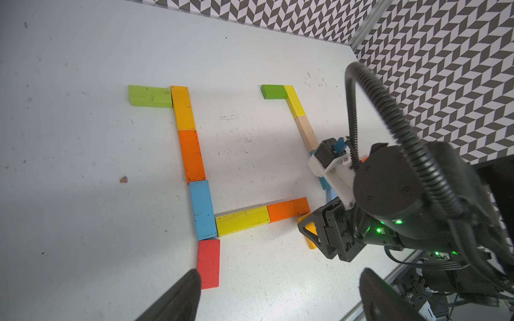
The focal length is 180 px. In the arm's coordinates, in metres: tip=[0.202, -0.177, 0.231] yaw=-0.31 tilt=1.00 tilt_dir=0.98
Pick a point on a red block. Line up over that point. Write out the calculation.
Red block: pixel (209, 263)
Where the gripper would land: (214, 269)
Gap right in the image ≈ -0.009 m
Gap up in the image ≈ 0.008 m
Image right, in the arm's axes = (cos(yaw), sin(yaw)) = (cos(-0.31), sin(-0.31)) = (0.952, -0.305)
Image up, in the arm's axes = (-sin(yaw), cos(yaw)) = (0.305, 0.952)
Move = gap right × image right + gap up × image up = -0.009 × (0.952, -0.305) + 0.008 × (0.305, 0.952) = (-0.006, 0.010) m
Target = tip + move = (0.202, -0.177) + (-0.006, 0.010) = (0.196, -0.167) m
Length of the move = √((-0.006)² + 0.010²) = 0.012 m
Already lined up (within 0.02 m)? 0.012 < 0.02, so yes
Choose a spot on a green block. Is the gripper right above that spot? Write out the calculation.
Green block: pixel (150, 96)
Where the gripper would land: (214, 269)
Gap right in the image ≈ -0.144 m
Gap up in the image ≈ 0.252 m
Image right, in the arm's axes = (cos(yaw), sin(yaw)) = (cos(-0.31), sin(-0.31)) = (0.952, -0.305)
Image up, in the arm's axes = (-sin(yaw), cos(yaw)) = (0.305, 0.952)
Move = gap right × image right + gap up × image up = -0.144 × (0.952, -0.305) + 0.252 × (0.305, 0.952) = (-0.060, 0.284) m
Target = tip + move = (0.202, -0.177) + (-0.060, 0.284) = (0.142, 0.107) m
Length of the move = √((-0.060)² + 0.284²) = 0.290 m
Lined up (within 0.02 m)? 0.290 ≥ 0.02, so no
